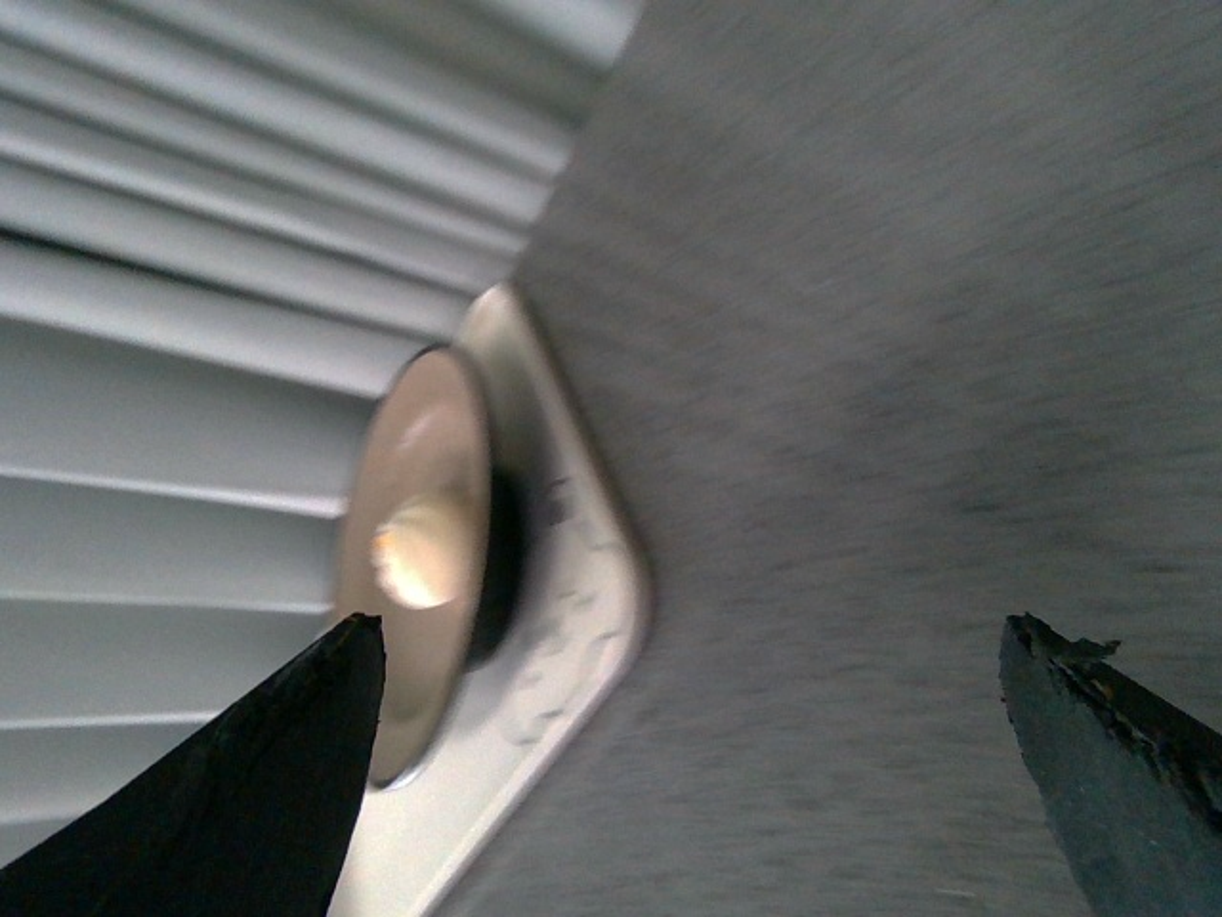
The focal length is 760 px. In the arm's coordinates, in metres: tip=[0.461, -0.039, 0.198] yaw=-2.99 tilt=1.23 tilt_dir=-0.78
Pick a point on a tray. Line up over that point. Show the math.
Tray: at (573, 650)
Going straight down, the gripper lands at: (1112, 676)
Offset right in the picture: about -0.203 m
Offset up in the picture: about 0.020 m
Picture right, in the arm's axes = (cos(yaw), sin(yaw)) = (cos(-2.99), sin(-2.99)) = (-0.989, -0.151)
Picture up, in the arm's axes = (-sin(yaw), cos(yaw)) = (0.151, -0.989)
Move = offset right * picture right + offset up * picture up = -0.203 * (-0.989, -0.151) + 0.020 * (0.151, -0.989) = (0.204, 0.011) m
New position = tip + move = (0.461, -0.039) + (0.204, 0.011) = (0.665, -0.028) m
Distance to move = sqrt(0.204^2 + 0.011^2) = 0.204 m
Lined up already (within 0.02 m)? 0.204 >= 0.02, so no
